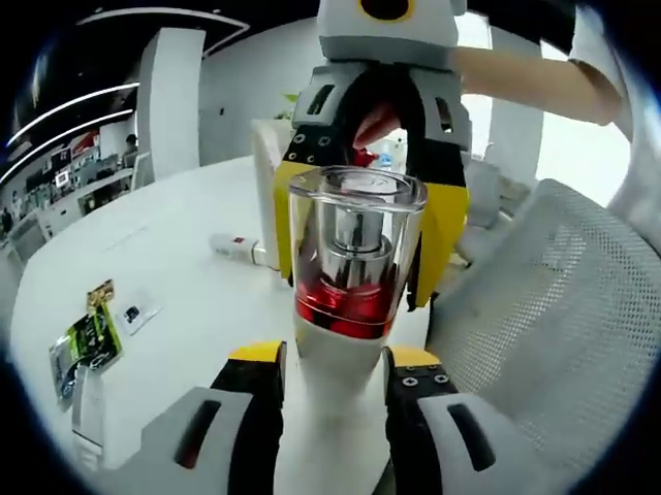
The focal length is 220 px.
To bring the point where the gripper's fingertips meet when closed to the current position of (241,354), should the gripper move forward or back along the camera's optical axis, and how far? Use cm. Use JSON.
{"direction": "back", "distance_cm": 3.5}

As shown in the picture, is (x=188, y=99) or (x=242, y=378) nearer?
(x=242, y=378)

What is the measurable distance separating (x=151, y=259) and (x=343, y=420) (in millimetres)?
373

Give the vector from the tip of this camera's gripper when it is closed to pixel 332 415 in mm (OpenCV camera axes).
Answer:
(0, 80, 9)

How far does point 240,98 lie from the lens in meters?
2.383

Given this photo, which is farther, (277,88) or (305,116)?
(277,88)

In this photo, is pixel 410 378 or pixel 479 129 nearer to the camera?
pixel 410 378

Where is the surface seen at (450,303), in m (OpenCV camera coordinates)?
(0.132, 0.064, 0.219)

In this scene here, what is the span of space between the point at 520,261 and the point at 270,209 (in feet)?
0.801

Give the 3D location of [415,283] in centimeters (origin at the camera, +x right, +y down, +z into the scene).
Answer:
(3.1, 1.4, 7.9)

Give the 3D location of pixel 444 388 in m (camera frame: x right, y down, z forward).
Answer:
(0.040, 0.052, 0.060)

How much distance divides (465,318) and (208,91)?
411.5cm

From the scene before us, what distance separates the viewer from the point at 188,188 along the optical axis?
0.649 m

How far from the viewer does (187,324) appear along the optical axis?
0.625 ft

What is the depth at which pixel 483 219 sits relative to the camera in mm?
1331

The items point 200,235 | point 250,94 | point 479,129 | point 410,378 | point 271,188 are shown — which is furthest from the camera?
point 250,94

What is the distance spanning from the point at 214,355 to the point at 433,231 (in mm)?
207

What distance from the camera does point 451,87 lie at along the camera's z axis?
3.40 inches

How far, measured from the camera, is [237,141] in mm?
2721

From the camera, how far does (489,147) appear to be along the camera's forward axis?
1.598 metres

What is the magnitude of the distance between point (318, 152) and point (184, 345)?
0.711 ft

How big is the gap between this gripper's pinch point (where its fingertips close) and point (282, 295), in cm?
13.8

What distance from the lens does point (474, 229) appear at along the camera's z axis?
137.4 centimetres

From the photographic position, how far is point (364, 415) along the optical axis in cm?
13.4

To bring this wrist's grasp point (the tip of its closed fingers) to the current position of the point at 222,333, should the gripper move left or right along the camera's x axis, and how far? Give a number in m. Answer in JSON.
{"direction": "left", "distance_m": 0.112}

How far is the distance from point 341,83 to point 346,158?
0.162 feet

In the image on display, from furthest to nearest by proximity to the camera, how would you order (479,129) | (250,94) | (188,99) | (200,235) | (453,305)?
1. (250,94)
2. (188,99)
3. (479,129)
4. (200,235)
5. (453,305)
